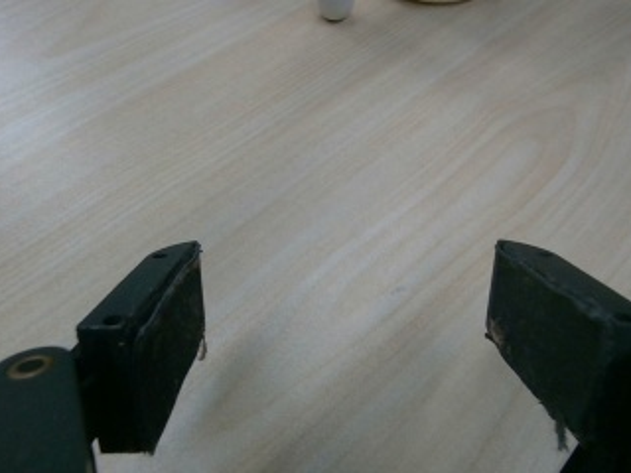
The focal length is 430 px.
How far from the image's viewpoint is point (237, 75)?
0.18 metres

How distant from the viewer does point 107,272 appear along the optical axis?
130mm

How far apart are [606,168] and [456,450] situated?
116 millimetres

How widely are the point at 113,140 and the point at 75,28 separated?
0.08 m

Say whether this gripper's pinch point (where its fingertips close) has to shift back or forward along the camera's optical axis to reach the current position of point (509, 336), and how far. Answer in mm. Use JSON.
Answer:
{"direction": "back", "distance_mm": 24}

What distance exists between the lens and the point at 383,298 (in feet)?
0.41

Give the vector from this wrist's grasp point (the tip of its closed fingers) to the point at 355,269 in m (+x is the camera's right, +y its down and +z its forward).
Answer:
(0.003, 0.004, 0.019)

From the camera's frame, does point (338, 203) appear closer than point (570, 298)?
No

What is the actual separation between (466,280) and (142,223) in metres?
0.10

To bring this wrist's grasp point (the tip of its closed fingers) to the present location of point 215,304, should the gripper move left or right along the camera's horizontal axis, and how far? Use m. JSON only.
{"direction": "left", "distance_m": 0.039}

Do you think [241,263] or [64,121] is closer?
[241,263]

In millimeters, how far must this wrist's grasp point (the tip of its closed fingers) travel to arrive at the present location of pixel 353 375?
31

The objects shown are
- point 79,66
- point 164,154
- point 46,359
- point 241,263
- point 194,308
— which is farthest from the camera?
point 79,66

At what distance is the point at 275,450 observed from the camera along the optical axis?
0.10 meters

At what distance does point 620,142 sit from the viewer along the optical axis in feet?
0.53

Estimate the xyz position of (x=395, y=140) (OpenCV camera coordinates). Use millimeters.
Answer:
(30, -36, 161)

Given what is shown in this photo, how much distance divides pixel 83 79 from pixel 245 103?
72 millimetres

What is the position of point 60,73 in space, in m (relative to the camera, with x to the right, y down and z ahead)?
(-0.110, -0.070, 0.182)

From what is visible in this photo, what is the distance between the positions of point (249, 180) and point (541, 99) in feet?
0.41

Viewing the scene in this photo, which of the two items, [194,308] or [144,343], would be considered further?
[194,308]

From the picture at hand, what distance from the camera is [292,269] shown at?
0.13m

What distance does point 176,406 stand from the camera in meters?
0.11

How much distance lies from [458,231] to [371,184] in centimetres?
3.3

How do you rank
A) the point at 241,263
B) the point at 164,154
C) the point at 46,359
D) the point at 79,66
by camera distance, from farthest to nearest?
the point at 79,66 > the point at 164,154 > the point at 241,263 > the point at 46,359

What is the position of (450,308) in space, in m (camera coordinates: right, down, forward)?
(0.039, 0.021, 0.124)

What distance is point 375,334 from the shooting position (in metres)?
0.12

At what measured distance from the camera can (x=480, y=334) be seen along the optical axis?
12.0 centimetres
